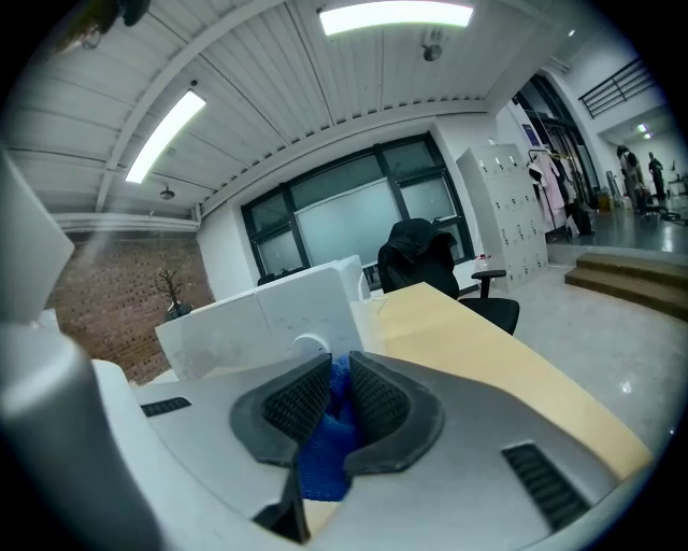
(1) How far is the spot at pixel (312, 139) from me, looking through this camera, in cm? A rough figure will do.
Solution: 205 centimeters.
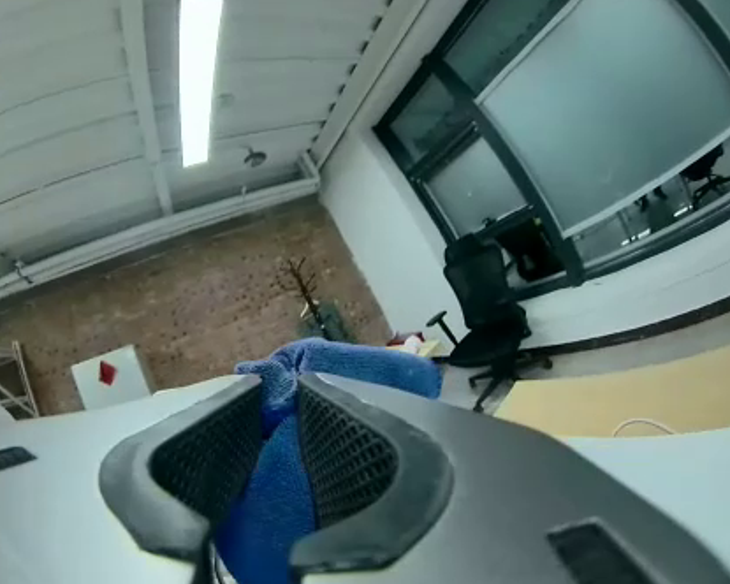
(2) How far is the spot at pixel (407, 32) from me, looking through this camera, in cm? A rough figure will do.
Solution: 160 centimeters.
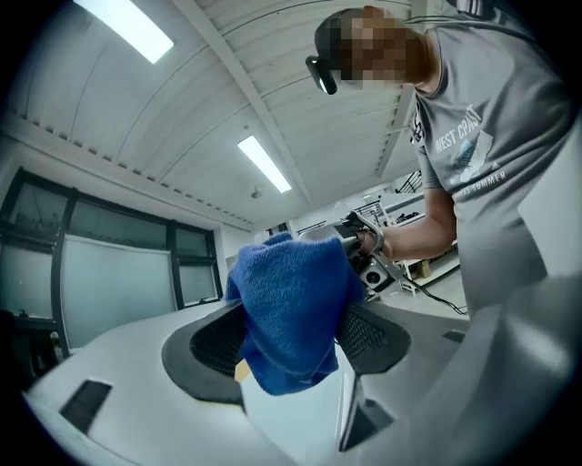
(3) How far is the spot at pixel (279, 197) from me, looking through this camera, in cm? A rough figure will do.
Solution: 320 centimeters.
